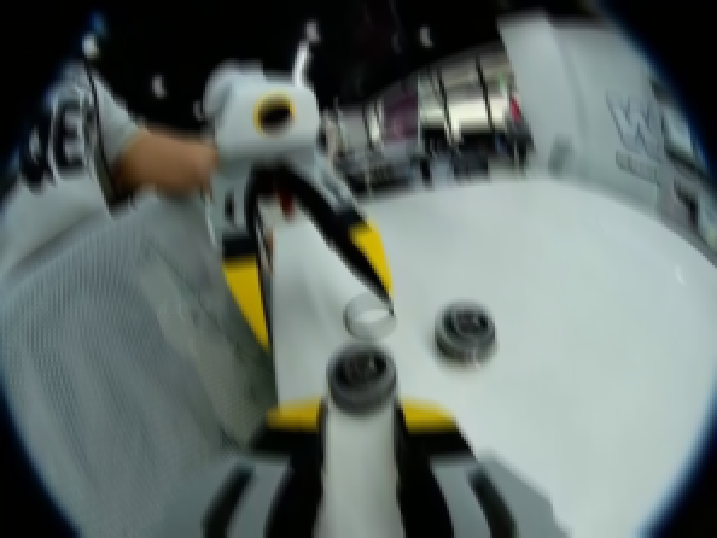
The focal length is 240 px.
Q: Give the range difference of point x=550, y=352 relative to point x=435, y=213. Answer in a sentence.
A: I'd say -29.2 cm.
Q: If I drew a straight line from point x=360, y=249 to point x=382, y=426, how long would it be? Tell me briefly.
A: About 10.9 cm, straight-line.
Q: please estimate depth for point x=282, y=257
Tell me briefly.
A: 37.1 cm, roughly.
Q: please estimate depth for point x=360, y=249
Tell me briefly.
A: Somewhere near 15.0 cm.
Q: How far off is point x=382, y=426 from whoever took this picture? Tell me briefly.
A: Close to 11.9 cm.
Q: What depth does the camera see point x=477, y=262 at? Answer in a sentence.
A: I'd estimate 24.5 cm.
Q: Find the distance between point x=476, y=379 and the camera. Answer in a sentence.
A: Its depth is about 13.0 cm.
